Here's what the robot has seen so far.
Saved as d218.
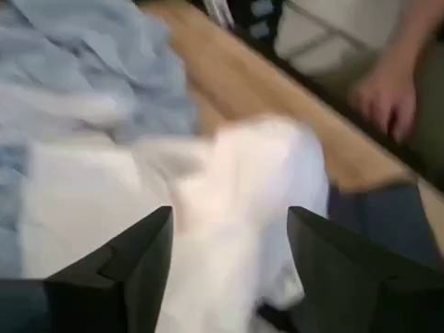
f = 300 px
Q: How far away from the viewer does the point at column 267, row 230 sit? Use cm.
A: The camera is separated from the point at column 267, row 230 by 15.5 cm.
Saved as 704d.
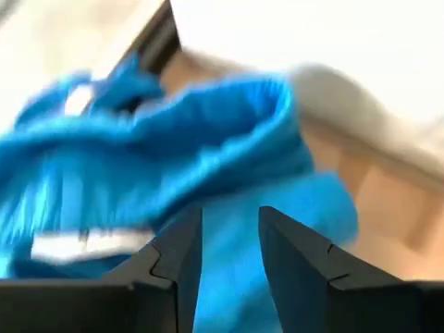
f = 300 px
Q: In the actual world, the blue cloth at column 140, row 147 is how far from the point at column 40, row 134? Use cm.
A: Between the blue cloth at column 140, row 147 and the point at column 40, row 134, the distance is 5.4 cm.
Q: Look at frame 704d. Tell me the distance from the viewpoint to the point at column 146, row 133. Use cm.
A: The depth at the point at column 146, row 133 is 15.8 cm.
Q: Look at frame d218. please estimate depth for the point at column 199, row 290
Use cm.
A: The estimated depth of the point at column 199, row 290 from the camera is 14.7 cm.
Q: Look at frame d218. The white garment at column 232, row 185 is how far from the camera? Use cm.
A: From the lens, the white garment at column 232, row 185 is about 15.7 cm away.
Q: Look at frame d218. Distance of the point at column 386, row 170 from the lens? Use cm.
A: The point at column 386, row 170 sits 25.0 cm from the camera.
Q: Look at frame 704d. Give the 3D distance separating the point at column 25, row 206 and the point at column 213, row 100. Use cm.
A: The point at column 213, row 100 lies at a distance from the point at column 25, row 206 of about 11.1 cm.
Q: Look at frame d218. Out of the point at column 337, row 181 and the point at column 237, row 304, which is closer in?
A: The point at column 337, row 181 and the point at column 237, row 304 differ in depth, and the closer of them is the point at column 237, row 304.
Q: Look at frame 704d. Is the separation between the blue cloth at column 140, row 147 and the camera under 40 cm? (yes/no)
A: yes
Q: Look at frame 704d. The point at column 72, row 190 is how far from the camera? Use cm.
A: Seen from the camera, the point at column 72, row 190 lies at a depth of 14.8 cm.
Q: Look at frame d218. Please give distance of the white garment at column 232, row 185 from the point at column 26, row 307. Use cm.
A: distance from the white garment at column 232, row 185 to the point at column 26, row 307 is roughly 12.8 cm
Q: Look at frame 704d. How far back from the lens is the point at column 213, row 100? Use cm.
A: The distance between the lens and the point at column 213, row 100 is 15.4 cm.
